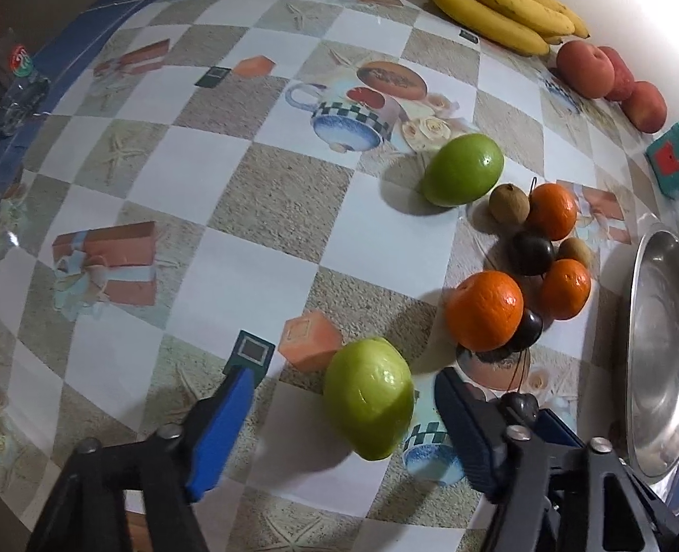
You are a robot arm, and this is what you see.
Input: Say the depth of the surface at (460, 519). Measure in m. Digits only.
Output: 0.130
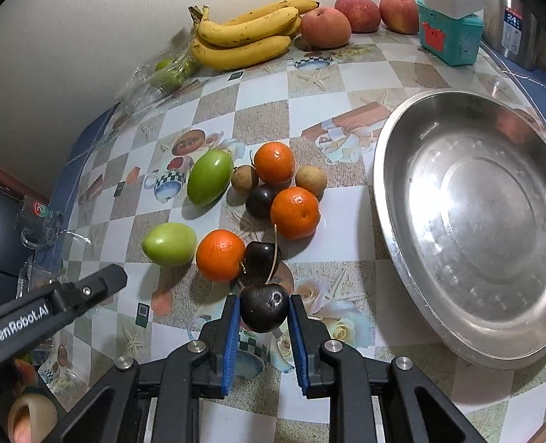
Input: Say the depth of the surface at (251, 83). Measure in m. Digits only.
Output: 0.277
